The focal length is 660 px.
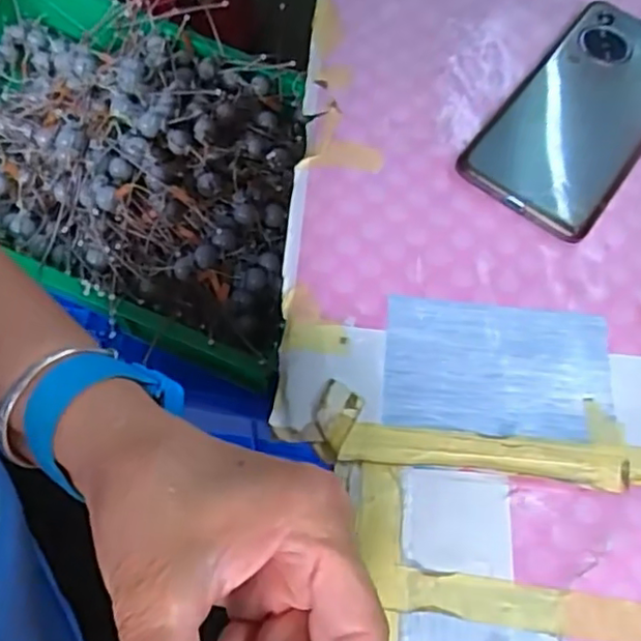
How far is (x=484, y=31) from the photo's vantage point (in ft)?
1.31

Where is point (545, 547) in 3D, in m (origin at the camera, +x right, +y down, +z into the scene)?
(0.096, 0.096, 0.273)

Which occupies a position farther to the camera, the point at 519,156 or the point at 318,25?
the point at 318,25

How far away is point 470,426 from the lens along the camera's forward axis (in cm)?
29.4

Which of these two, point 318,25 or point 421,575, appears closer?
point 421,575

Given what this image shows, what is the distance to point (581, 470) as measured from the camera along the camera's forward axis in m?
0.28

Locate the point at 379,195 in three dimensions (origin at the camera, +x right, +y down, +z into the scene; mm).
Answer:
(31, -66, 346)

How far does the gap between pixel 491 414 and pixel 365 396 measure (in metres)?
0.06

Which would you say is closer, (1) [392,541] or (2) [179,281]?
(1) [392,541]

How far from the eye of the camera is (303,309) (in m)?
0.32

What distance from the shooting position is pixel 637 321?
0.32m

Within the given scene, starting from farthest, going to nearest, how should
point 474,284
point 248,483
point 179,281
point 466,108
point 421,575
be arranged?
point 179,281 > point 466,108 > point 474,284 > point 421,575 > point 248,483

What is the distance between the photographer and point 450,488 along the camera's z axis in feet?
0.93

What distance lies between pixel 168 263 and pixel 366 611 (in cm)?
52.6

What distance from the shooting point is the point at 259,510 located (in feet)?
0.70

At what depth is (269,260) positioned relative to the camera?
0.68m

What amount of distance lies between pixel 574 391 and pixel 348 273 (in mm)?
122

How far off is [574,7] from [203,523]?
14.97 inches

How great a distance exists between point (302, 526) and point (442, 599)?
0.09m

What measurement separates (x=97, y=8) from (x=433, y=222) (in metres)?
0.67

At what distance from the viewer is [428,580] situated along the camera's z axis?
0.27 metres

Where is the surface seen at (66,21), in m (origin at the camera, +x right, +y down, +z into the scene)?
(-0.318, -0.376, 0.852)

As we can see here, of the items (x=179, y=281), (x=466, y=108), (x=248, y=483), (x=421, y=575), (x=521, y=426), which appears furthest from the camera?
(x=179, y=281)
